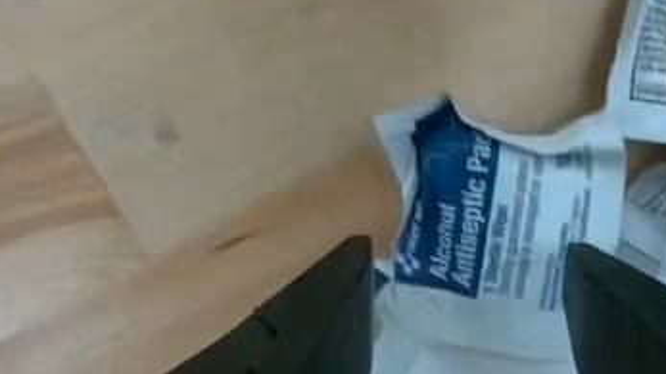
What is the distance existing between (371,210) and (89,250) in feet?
0.18

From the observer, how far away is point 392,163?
11.9 centimetres

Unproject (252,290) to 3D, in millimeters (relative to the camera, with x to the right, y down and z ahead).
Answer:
(-16, 21, 129)

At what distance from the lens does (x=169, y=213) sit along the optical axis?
5.03 inches

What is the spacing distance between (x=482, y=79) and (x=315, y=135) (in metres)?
0.03

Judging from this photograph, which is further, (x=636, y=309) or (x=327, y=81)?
(x=327, y=81)

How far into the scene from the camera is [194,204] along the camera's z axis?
0.416 feet

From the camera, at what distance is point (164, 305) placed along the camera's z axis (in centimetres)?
13.1

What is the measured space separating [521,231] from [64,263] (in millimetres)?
90

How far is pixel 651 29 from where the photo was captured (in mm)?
108

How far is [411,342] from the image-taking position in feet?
0.41

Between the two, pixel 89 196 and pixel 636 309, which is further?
pixel 89 196

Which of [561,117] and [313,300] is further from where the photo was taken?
[561,117]

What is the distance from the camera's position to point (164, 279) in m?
0.13

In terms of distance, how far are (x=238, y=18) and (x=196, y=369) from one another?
7.2 cm

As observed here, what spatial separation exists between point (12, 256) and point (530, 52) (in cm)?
10.9

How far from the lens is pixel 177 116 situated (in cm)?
12.3

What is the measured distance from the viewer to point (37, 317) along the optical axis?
134 millimetres

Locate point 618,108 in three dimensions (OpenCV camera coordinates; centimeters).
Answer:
(5.4, -1.5, 11.0)

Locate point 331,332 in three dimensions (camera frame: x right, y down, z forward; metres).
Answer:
(0.000, 0.017, 0.073)

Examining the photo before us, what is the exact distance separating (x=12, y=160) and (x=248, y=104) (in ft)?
0.15
